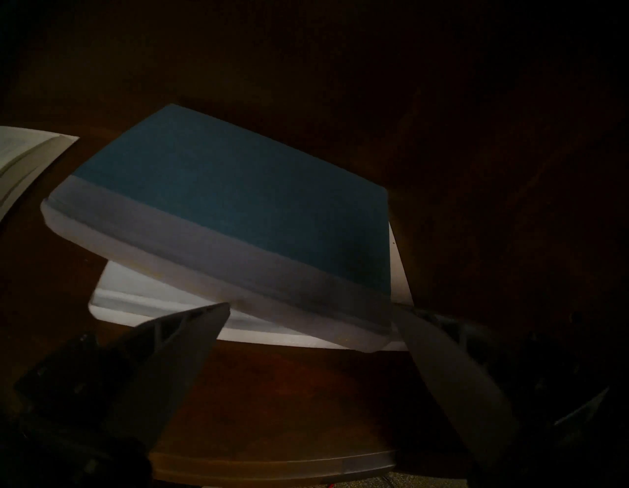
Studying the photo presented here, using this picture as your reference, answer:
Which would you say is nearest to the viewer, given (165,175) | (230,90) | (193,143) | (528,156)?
(528,156)

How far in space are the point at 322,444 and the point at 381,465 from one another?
52 mm

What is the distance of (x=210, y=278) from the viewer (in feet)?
0.439

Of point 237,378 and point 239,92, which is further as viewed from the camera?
point 239,92

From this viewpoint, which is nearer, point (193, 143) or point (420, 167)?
point (193, 143)

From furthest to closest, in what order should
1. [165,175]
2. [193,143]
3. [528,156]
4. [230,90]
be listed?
[230,90], [193,143], [165,175], [528,156]

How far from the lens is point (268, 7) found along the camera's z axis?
0.554 feet

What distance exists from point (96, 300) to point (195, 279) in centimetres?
6.8

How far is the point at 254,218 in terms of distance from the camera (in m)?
0.168

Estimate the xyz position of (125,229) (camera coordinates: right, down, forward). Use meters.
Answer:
(-0.111, -0.008, 0.132)

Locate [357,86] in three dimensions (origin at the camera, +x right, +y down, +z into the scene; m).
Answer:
(0.047, -0.156, 0.224)

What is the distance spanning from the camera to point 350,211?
205 mm

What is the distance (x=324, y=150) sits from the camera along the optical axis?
281 millimetres

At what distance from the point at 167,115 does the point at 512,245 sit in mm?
299

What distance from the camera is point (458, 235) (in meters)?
0.175

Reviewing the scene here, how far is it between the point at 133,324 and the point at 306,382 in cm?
12.3

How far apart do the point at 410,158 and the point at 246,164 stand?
18.5 centimetres

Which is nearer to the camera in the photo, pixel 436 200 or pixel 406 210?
pixel 436 200

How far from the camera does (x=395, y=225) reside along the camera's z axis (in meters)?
0.267

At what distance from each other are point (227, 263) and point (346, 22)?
0.223 meters

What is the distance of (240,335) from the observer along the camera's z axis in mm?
156

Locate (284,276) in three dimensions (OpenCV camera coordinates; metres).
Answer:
(-0.016, 0.021, 0.148)

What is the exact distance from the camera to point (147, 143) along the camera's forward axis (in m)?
0.180
